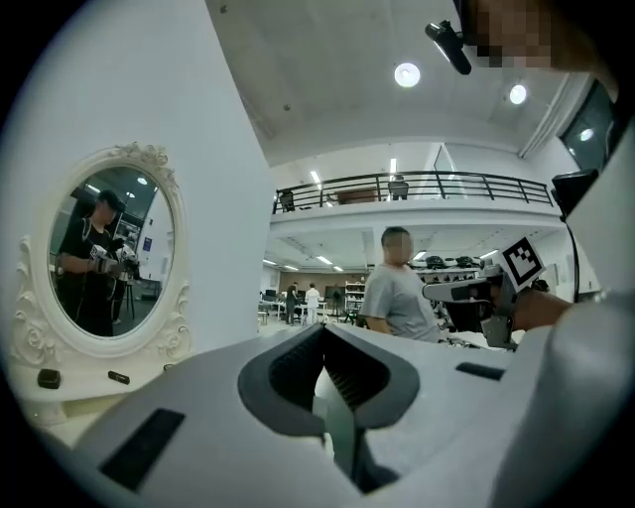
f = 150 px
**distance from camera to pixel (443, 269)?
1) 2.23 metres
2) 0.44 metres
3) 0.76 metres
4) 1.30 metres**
1

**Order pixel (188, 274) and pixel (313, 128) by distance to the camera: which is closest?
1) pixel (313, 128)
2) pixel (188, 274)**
2

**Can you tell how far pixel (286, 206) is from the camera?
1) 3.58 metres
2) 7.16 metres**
1

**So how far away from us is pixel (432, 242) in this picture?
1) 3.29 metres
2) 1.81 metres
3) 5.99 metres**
1

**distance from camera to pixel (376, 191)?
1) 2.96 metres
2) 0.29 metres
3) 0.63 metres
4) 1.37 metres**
1

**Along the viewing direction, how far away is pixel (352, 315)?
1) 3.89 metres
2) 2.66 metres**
2

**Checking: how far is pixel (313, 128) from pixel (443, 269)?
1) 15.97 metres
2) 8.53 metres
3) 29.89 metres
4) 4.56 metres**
4

